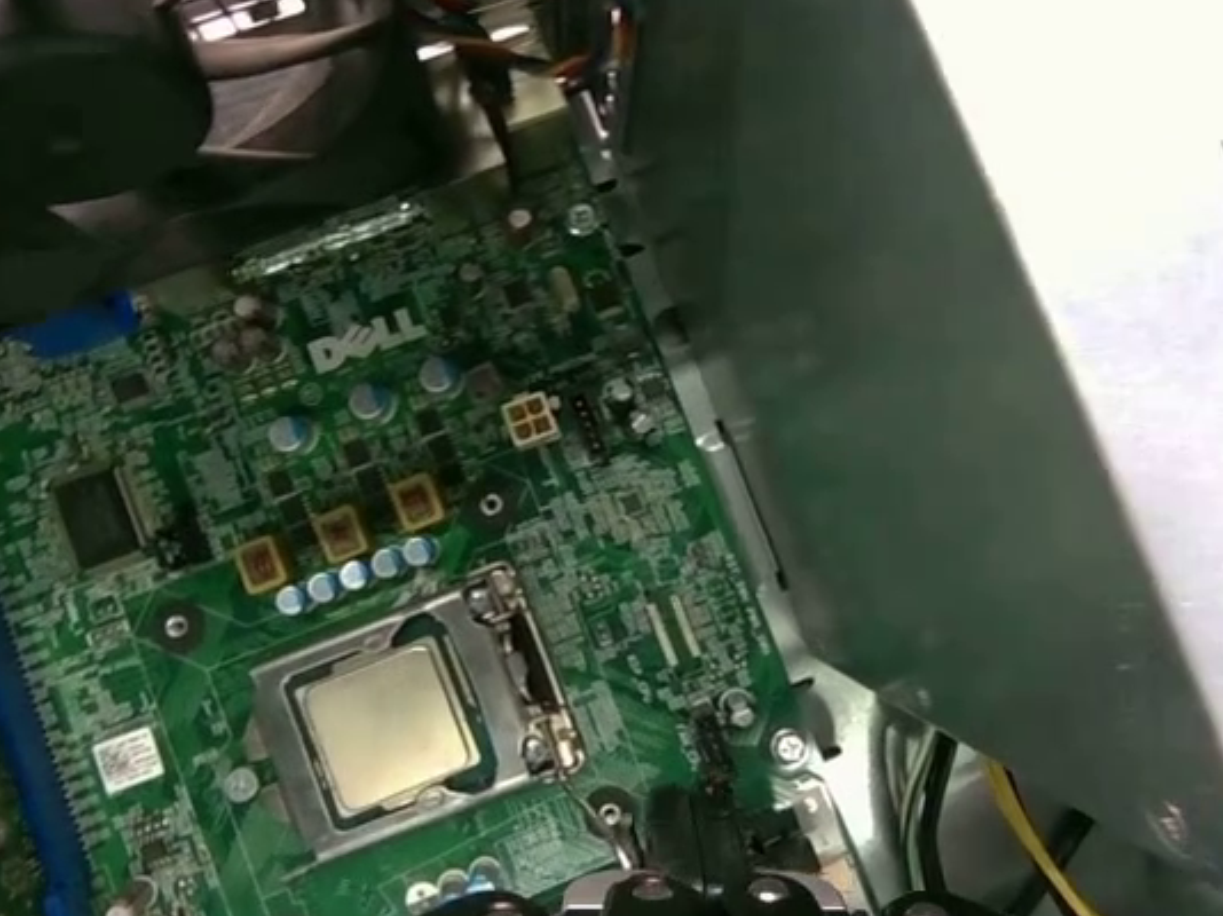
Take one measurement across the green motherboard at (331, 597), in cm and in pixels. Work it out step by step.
True size ≈ 15.8 cm
Edges: (34, 708), (701, 459)
Apparent size = √((701 − 34)² + (708 − 459)²) = 712 px
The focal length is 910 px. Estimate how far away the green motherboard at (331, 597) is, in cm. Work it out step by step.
Depth = focal length × true size ÷ apparent size = 910 × 15.8 ÷ 712 = 20.2 cm
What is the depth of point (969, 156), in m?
0.075
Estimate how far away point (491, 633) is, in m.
0.202
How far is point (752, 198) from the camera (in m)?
0.134
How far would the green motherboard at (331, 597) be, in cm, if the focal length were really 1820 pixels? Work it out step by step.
Depth = focal length × true size ÷ apparent size = 1820 × 15.8 ÷ 712 = 40.4 cm
